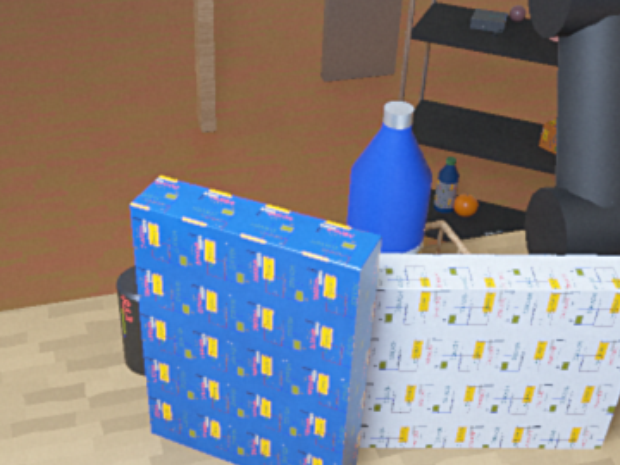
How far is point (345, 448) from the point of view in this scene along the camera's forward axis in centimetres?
88.5

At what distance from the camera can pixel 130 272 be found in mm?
1022

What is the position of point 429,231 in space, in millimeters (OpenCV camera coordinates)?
(355, -1, 2754)

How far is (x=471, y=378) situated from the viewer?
3.058ft

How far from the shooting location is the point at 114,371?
106.6 cm

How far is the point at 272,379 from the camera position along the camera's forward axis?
864 millimetres

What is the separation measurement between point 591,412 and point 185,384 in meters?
0.425

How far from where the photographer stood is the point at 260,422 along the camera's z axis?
35.61 inches

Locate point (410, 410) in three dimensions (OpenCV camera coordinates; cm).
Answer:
(10.5, 18.6, 95.6)

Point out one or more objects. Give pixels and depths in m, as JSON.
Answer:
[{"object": "box", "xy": [500, 350], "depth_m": 0.912}]

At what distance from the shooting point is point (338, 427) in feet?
2.832

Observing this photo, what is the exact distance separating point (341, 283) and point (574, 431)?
37.6cm

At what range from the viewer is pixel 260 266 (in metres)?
0.793
